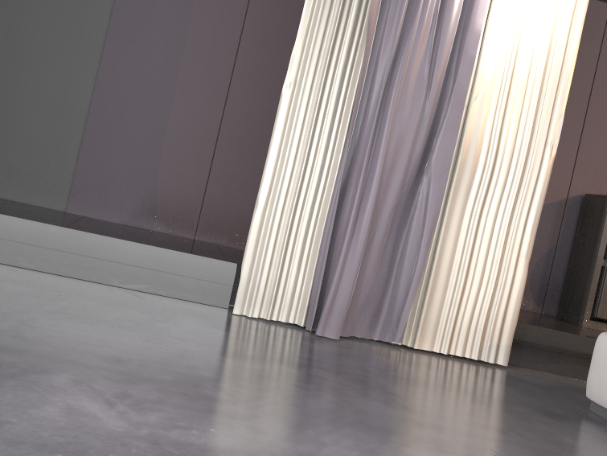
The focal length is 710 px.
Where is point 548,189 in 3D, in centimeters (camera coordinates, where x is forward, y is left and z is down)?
(608, -207, -33)

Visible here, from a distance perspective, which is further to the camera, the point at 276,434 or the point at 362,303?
the point at 362,303

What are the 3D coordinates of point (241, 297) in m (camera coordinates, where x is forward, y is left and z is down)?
(4.50, 0.39, 0.44)

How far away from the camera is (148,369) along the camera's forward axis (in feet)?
9.47

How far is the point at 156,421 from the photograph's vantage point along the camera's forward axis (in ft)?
7.68

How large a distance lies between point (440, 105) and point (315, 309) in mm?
1524

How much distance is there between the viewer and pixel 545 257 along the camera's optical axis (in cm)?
613

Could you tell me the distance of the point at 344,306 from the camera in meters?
4.42

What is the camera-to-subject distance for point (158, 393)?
8.60ft

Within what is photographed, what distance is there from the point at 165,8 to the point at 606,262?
4.03 metres

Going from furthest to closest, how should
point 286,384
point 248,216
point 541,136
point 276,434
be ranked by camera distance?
point 248,216, point 541,136, point 286,384, point 276,434

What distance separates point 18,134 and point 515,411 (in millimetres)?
3935

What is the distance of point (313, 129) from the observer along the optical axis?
4.48 metres

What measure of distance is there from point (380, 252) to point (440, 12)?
1562 millimetres

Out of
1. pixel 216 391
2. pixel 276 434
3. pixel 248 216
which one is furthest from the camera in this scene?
pixel 248 216

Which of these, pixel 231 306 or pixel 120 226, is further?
pixel 120 226

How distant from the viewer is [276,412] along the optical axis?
2.73 metres

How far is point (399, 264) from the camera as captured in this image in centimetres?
464

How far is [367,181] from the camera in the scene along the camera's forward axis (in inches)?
174

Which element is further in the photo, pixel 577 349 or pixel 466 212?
pixel 577 349

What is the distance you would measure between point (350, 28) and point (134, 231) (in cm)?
211

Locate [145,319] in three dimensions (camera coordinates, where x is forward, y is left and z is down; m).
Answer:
(3.77, 0.83, 0.48)

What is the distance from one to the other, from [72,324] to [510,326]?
2909 mm
